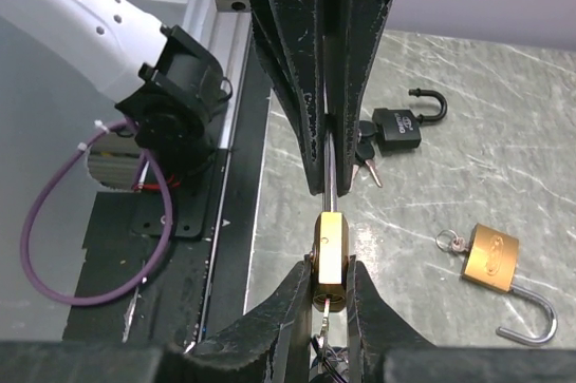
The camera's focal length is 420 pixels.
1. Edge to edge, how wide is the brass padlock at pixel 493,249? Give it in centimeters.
5.2 centimeters
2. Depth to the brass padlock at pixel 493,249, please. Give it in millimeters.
452 millimeters
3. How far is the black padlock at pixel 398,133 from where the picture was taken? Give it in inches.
19.4 inches
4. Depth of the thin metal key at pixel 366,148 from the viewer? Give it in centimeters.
49.6 centimeters
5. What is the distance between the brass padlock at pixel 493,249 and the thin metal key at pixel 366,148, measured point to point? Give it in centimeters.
18.5 centimeters
